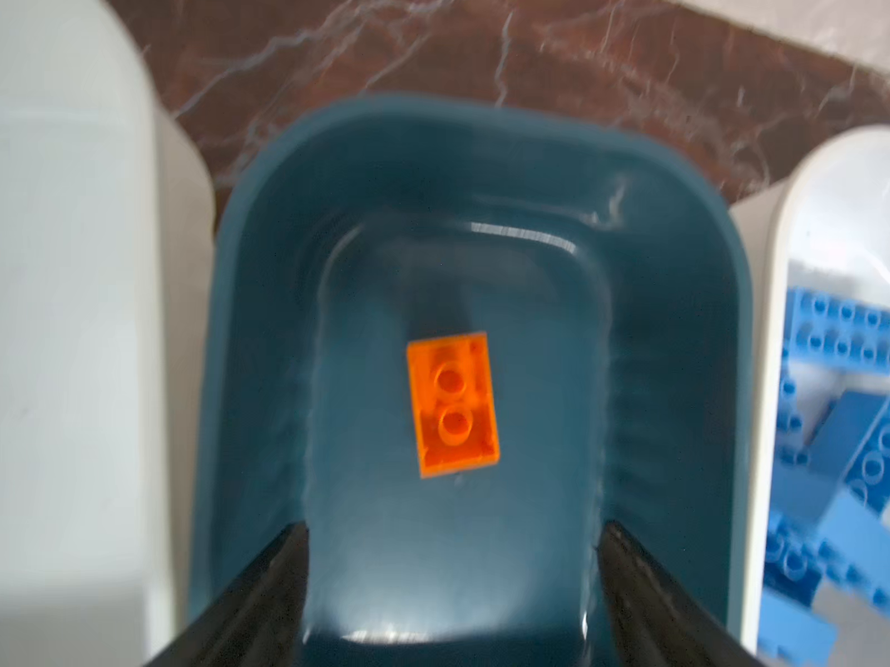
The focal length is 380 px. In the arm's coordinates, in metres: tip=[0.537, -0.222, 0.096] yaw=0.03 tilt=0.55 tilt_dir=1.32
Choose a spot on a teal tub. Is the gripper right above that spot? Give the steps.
Teal tub: at (499, 124)
Going straight down, the gripper lands at: (425, 476)
Offset right in the image ≈ 0.015 m
Offset up in the image ≈ 0.109 m
Image right, in the arm's axes = (cos(yaw), sin(yaw)) = (cos(0.03), sin(0.03)) = (1.000, 0.030)
Image up, in the arm's axes = (-sin(yaw), cos(yaw)) = (-0.030, 1.000)
Move = offset right × image right + offset up × image up = 0.015 × (1.000, 0.030) + 0.109 × (-0.030, 1.000) = (0.012, 0.109) m
Goal = tip + move = (0.537, -0.222) + (0.012, 0.109) = (0.549, -0.113) m
Distance to move = √(0.012² + 0.109²) = 0.110 m
Lined up (within 0.02 m)? 0.110 ≥ 0.02, so no
